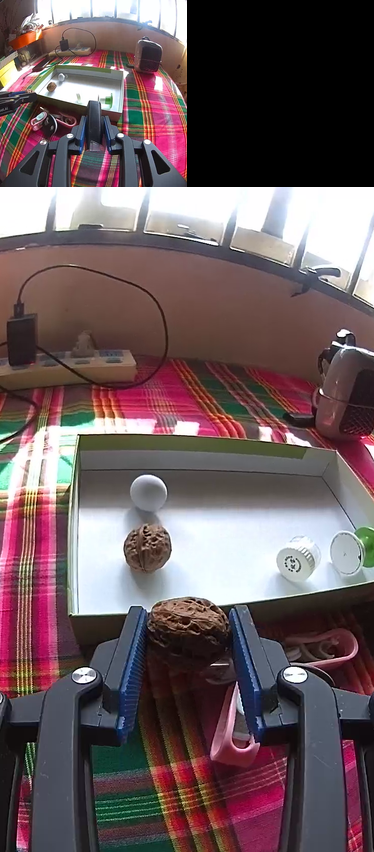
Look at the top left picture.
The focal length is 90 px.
- Distance of the box at x=117, y=115 from the lens? Answer in a sentence.
- From the look of it, the box at x=117, y=115 is 6 in from the camera.
- How far back from the lens is the walnut at x=30, y=91? Answer in a sentence.
- The distance from the camera to the walnut at x=30, y=91 is 6 in.
- Work out how far the spot at x=161, y=143 is from the pink clip at x=38, y=122. Answer in a sentence.
- The distance separating the spot at x=161, y=143 and the pink clip at x=38, y=122 is roughly 11 in.
- So how far away from us is the black disc at x=50, y=126 in this picture? Answer in a sentence.
- From where the picture was taken, the black disc at x=50, y=126 is about 6 in away.
